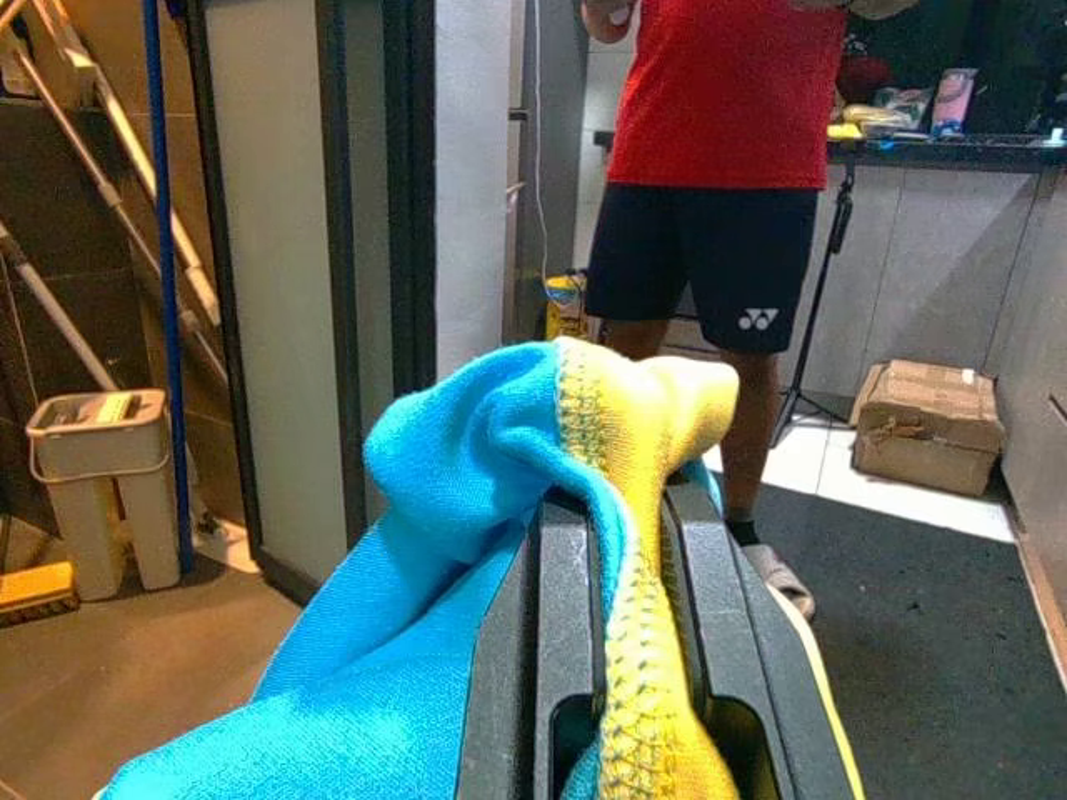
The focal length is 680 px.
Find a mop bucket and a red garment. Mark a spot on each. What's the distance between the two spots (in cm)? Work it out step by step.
Mop bucket: pixel (102, 442), depth ≈ 107.0 cm
Red garment: pixel (727, 95), depth ≈ 96.7 cm
Gap across the image ≈ 109.0 cm
Depth gap = 107.0 - 96.7 = 10.3 cm
Distance = sqrt(gap across the image^2 + depth gap^2) = sqrt(109.0^2 + 10.3^2) = 109.5 cm
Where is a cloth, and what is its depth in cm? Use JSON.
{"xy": [354, 715], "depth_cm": 9.6}
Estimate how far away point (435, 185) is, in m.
0.960
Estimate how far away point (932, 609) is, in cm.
115.7
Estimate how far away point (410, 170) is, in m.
0.924
